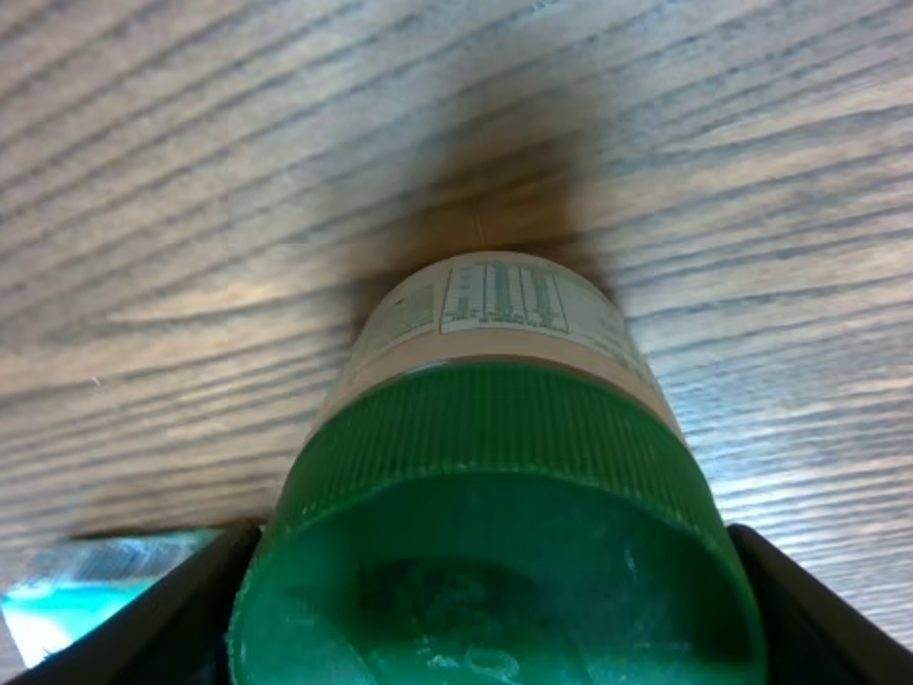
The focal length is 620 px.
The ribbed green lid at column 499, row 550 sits 3.2 centimetres from the gripper's fingertips.
